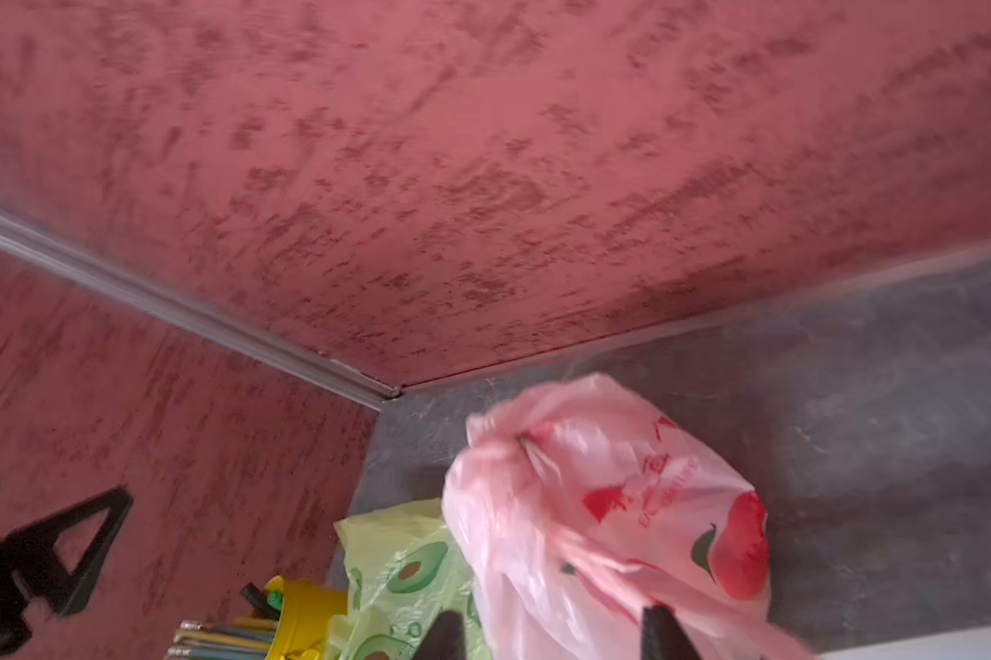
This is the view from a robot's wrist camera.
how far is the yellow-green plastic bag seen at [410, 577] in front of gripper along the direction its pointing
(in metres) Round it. ~0.29 m
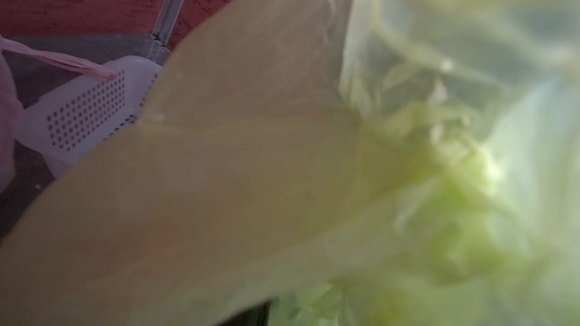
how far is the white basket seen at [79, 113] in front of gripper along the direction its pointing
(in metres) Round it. ~0.26 m
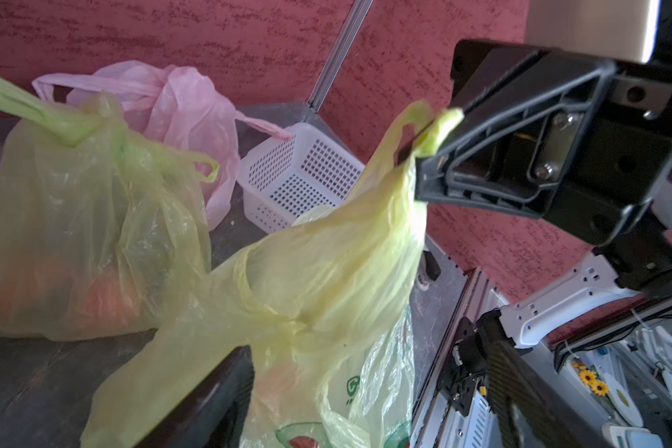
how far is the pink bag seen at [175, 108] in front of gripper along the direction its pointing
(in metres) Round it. ~0.33 m
